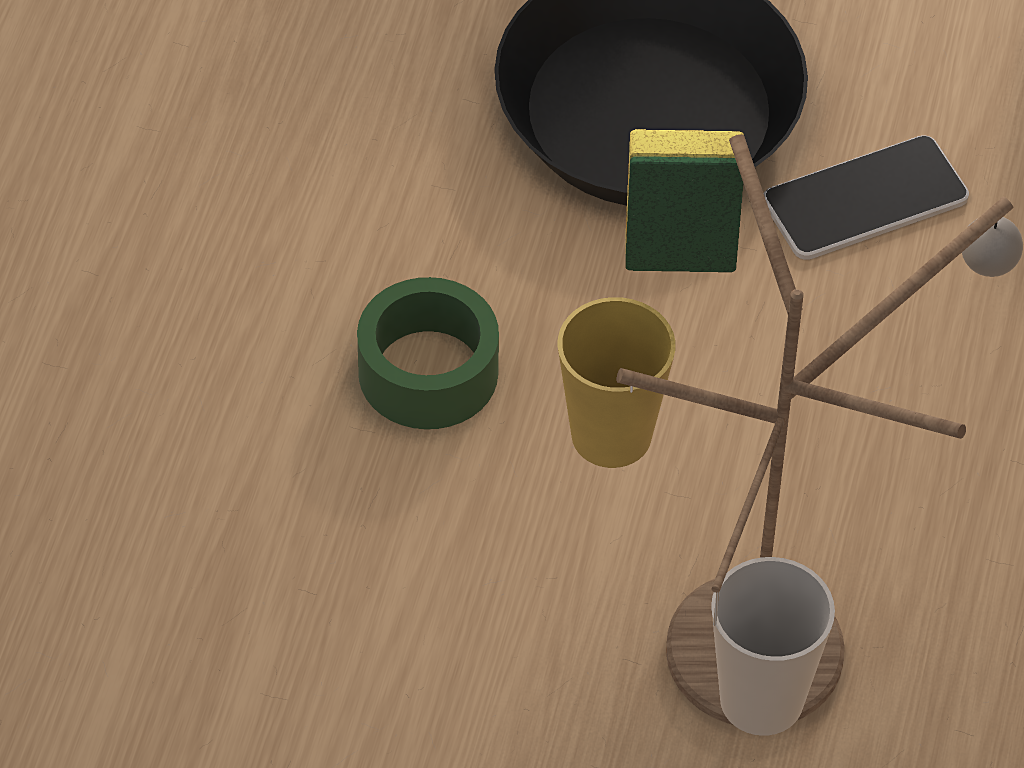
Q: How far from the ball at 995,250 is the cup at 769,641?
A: approx 0.9 ft
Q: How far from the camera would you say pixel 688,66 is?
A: 9.8 ft or so.
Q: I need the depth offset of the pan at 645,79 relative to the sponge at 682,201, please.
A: 1.8 ft behind.
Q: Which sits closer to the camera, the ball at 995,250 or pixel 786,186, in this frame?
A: The ball at 995,250 is in front.
